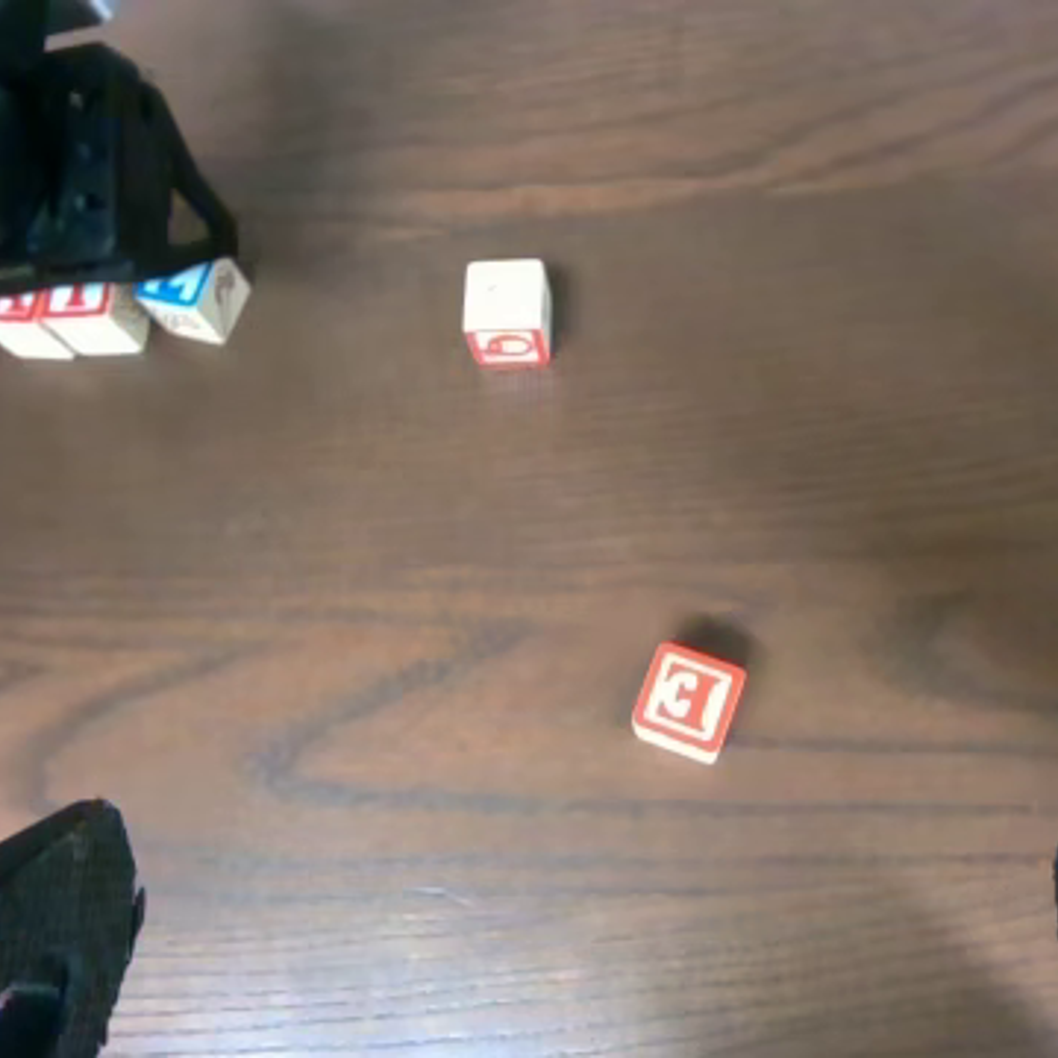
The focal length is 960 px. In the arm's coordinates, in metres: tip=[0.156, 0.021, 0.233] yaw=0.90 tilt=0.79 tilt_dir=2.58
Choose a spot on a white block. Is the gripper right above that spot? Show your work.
White block: at (195, 298)
Where the gripper would land: (664, 882)
Error right in the image: about -0.181 m
Error up in the image: about 0.217 m
Image right, in the arm's axes = (cos(yaw), sin(yaw)) = (cos(0.90), sin(0.90)) = (0.622, 0.783)
Image up, in the arm's axes = (-sin(yaw), cos(yaw)) = (-0.783, 0.622)
Move = error right * image right + error up * image up = -0.181 * (0.622, 0.783) + 0.217 * (-0.783, 0.622) = (-0.282, -0.007) m
Goal = tip + move = (0.156, 0.021) + (-0.282, -0.007) = (-0.126, 0.014) m
Length of the move = sqrt((-0.282)^2 + (-0.007)^2) = 0.282 m
Lined up (within 0.02 m)? 0.282 >= 0.02, so no
